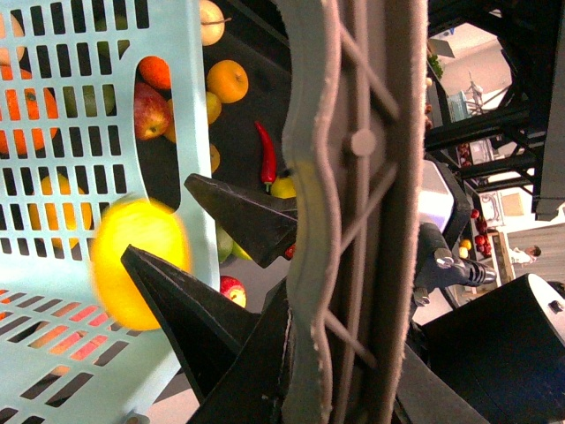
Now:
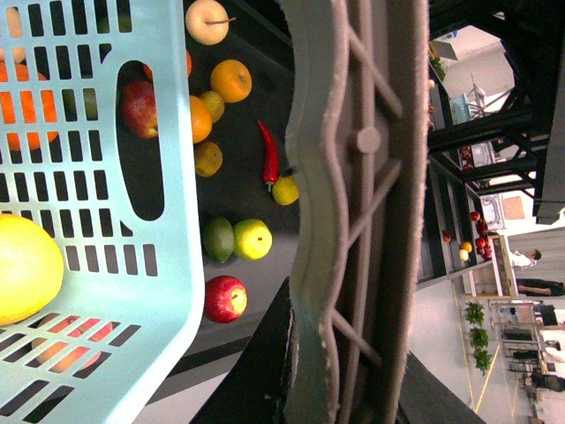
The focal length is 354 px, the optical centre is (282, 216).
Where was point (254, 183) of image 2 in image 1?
[252, 183]
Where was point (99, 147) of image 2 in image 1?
moved
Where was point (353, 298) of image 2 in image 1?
on the gripper
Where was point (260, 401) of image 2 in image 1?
on the gripper
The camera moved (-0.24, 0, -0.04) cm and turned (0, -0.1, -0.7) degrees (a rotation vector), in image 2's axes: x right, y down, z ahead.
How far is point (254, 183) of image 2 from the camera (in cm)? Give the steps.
Match in image 1: (252, 183)
Lens distortion: small
With the camera's turn undone = (252, 183) rotated by (0, 0.1, 0.7) degrees = (253, 183)
Parallax in x = 253 - 254 = -1 px, too small to triangulate
Depth ~ 74.3 cm
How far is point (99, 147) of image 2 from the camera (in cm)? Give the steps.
Match in image 1: it moved, so can't triangulate
Depth ~ 24.8 cm
